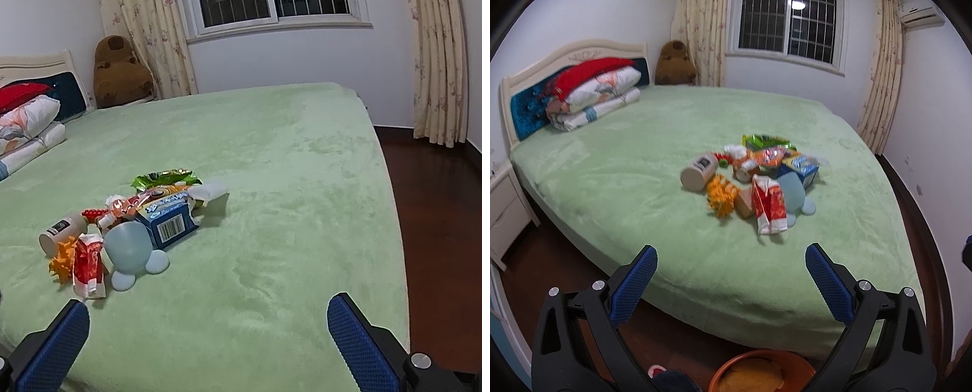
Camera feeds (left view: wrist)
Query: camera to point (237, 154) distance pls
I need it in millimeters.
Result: ~713 millimeters
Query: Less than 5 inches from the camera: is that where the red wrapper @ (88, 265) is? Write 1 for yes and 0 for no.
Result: 0
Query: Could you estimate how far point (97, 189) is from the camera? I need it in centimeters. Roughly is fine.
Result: ~66 centimeters
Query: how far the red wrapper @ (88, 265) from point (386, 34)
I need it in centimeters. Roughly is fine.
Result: ~242 centimeters
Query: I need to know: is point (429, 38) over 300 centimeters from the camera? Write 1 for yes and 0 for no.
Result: 0
